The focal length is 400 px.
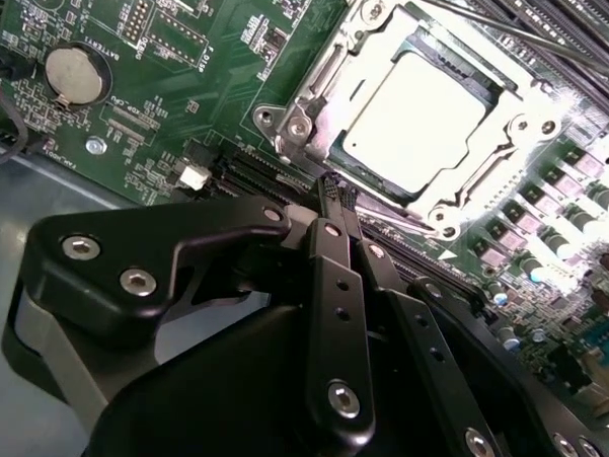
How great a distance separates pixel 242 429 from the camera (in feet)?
0.202

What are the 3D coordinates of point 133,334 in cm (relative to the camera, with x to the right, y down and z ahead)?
(-3.0, 1.9, 6.9)

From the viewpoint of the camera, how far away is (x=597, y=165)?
0.156 m

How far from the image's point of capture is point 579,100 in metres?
0.150

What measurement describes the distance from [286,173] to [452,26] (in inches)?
3.14

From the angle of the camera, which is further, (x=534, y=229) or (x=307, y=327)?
(x=534, y=229)

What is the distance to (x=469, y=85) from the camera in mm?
144

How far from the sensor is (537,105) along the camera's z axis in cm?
14.8

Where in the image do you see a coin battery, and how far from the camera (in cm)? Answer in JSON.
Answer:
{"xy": [78, 74], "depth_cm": 14.0}

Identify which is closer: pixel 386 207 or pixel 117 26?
pixel 117 26

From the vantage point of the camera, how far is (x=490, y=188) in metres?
0.166

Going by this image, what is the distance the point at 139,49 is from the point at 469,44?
117 mm

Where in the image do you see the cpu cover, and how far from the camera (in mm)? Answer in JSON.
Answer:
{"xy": [350, 73], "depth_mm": 139}

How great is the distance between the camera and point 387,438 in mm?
70

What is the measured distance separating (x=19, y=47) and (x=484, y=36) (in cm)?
16.6

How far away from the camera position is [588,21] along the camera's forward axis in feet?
0.442

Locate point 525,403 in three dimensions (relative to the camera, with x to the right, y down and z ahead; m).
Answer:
(0.047, 0.038, 0.087)

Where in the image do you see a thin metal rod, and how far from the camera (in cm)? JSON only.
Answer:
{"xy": [482, 17], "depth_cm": 13.4}

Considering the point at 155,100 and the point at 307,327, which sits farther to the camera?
the point at 155,100

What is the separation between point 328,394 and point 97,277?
0.144 feet
